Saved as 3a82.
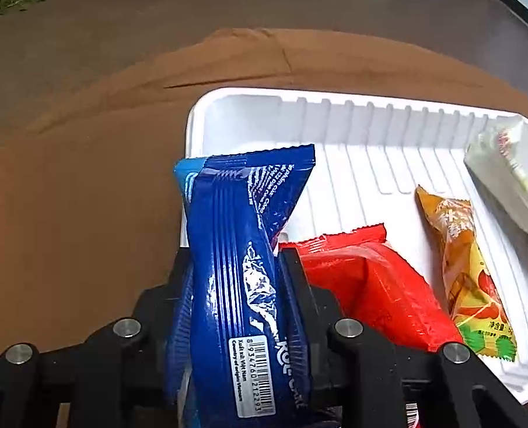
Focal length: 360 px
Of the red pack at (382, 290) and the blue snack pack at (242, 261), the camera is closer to the blue snack pack.
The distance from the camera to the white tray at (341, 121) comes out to 8.8 in.
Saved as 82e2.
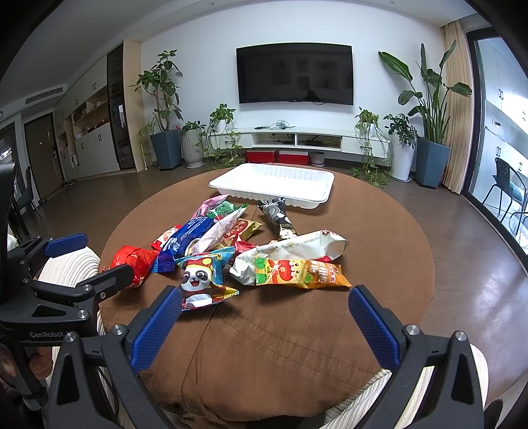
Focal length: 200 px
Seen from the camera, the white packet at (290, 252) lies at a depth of 9.7 in.
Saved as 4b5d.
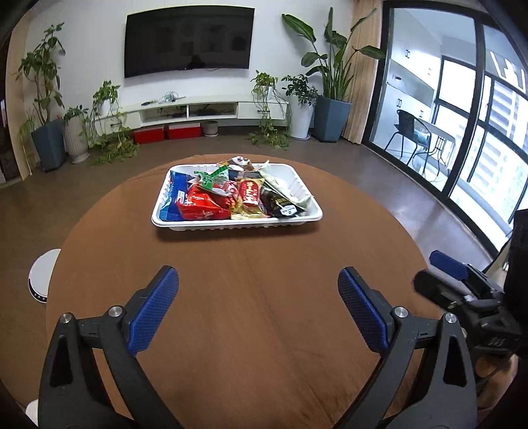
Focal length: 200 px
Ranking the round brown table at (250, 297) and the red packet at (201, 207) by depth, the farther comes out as the red packet.
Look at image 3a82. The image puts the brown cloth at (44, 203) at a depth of 7.3 in.
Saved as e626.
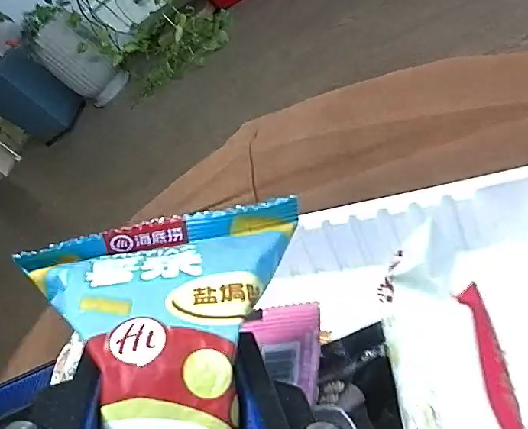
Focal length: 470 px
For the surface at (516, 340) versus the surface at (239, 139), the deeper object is the surface at (239, 139).
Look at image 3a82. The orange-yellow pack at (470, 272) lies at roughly 6.7 in from the camera.
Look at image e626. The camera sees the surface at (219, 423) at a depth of 3.5 in.
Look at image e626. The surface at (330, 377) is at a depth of 6.6 in.
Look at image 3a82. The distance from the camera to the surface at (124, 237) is 7.2 in.
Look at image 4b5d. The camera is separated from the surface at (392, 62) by 81.9 in.
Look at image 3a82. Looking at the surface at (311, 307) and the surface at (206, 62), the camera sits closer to the surface at (311, 307).
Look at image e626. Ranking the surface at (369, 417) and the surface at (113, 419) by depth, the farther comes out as the surface at (369, 417).
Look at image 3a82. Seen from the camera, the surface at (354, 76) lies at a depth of 11.3 in.
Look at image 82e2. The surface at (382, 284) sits 9.6 in from the camera.
